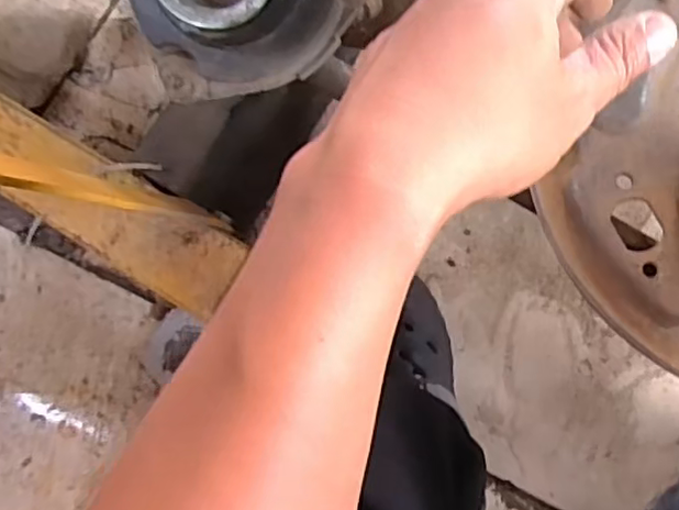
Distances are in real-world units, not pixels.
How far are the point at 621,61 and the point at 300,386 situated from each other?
15.8 centimetres

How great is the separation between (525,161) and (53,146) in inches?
19.99

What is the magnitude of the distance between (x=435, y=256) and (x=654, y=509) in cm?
32.7

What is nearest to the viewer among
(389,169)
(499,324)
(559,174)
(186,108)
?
(389,169)

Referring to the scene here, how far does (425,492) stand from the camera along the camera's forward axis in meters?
0.492

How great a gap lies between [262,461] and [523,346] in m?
0.544

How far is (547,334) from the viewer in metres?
0.687

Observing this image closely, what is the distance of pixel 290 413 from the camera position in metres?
0.192

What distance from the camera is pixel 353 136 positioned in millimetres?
200

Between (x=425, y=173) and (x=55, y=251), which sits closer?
(x=425, y=173)

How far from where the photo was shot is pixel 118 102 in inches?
31.96

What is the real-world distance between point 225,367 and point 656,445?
0.597 m

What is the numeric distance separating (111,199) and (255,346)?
283 millimetres

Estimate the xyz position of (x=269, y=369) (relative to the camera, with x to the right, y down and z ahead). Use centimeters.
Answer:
(-1.7, 3.1, 18.9)

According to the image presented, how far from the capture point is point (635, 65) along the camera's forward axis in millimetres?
233

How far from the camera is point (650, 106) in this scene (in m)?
0.357

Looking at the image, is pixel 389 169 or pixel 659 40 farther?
pixel 659 40

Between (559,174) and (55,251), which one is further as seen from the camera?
(55,251)

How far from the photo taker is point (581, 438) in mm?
665

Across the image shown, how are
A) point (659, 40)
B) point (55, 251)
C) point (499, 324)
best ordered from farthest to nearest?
point (55, 251) > point (499, 324) > point (659, 40)

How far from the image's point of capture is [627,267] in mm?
344

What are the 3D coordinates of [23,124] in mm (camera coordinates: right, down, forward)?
(-261, -111, 630)

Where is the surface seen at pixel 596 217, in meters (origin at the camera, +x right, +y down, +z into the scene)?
(0.139, -0.020, 0.350)
